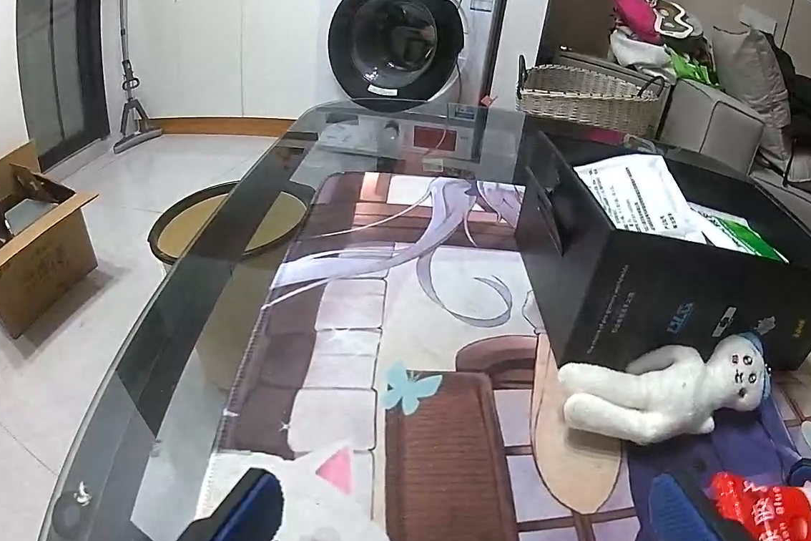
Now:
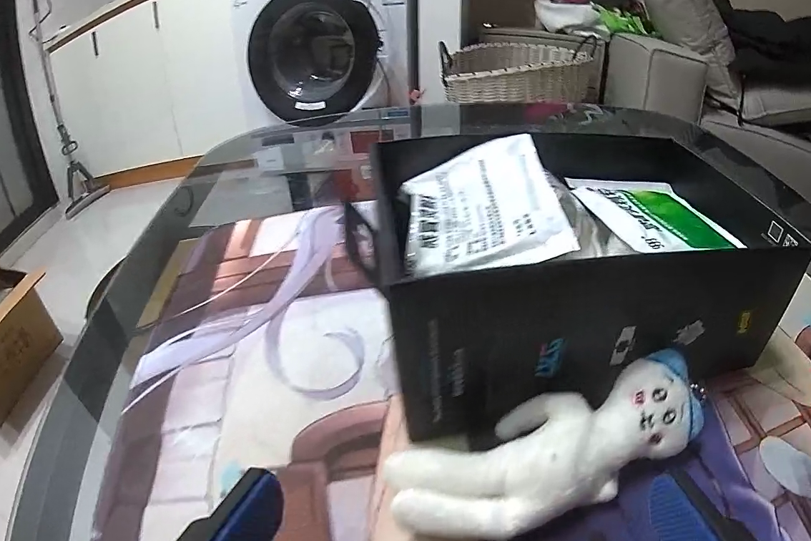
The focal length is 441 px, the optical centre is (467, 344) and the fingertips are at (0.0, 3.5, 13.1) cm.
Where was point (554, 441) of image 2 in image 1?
[683, 374]
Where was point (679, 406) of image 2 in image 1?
[758, 372]
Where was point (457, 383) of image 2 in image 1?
[618, 321]
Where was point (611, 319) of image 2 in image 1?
[722, 299]
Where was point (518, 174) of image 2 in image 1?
[658, 183]
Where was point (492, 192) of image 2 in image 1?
[639, 193]
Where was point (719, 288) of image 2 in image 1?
[789, 296]
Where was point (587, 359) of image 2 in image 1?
[699, 327]
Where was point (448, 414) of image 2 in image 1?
[597, 349]
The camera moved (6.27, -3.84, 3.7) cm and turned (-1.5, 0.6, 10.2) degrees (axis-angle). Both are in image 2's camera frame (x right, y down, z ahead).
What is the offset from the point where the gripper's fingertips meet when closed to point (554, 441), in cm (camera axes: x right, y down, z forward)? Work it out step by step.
Same point in image 1: (683, 374)
Lens distortion: too large to triangulate
Depth ≈ 13.4 cm
Right of the camera = (x - centre x) × depth / focal length = (554 - 467) × 13.4 / 441 = 2.6 cm
Down from the camera = (y - centre y) × depth / focal length = (441 - 344) × 13.4 / 441 = 2.9 cm
Offset = (right, down, depth) - fingertips = (2.6, 2.9, 13.4) - (0.0, 3.5, 13.1) = (2.6, -0.6, 0.3) cm
Between the fingers? maybe
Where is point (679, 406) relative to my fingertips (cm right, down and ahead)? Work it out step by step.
Same point in image 1: (758, 372)
Lens distortion: too large to triangulate
Depth ≈ 14.3 cm
Right of the camera ≈ 7.5 cm
Down from the camera ≈ 2.2 cm
Offset = (right, down, depth) - fingertips = (7.5, 2.2, 14.3) - (0.0, 3.5, 13.1) = (7.5, -1.3, 1.2) cm
Between the fingers? no
